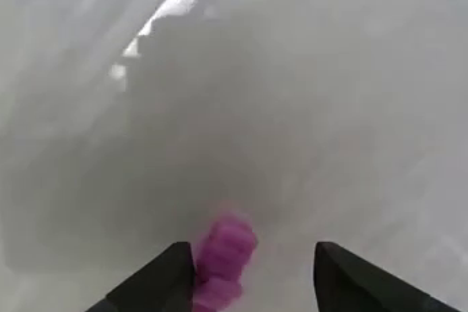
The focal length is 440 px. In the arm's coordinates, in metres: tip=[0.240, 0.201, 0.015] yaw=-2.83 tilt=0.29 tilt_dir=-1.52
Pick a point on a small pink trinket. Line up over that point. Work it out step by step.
Small pink trinket: at (221, 265)
Going straight down, the gripper lands at: (253, 264)
Offset right in the image ≈ -0.008 m
Offset up in the image ≈ 0.001 m
Image right, in the arm's axes = (cos(yaw), sin(yaw)) = (cos(-2.83), sin(-2.83)) = (-0.952, -0.307)
Image up, in the arm's axes = (-sin(yaw), cos(yaw)) = (0.307, -0.952)
Move = offset right × image right + offset up × image up = -0.008 × (-0.952, -0.307) + 0.001 × (0.307, -0.952) = (0.008, 0.002) m
New position = tip + move = (0.240, 0.201) + (0.008, 0.002) = (0.248, 0.203) m
Length of the move = √(0.008² + 0.002²) = 0.008 m
Already lined up (within 0.02 m)? 0.008 < 0.02, so yes
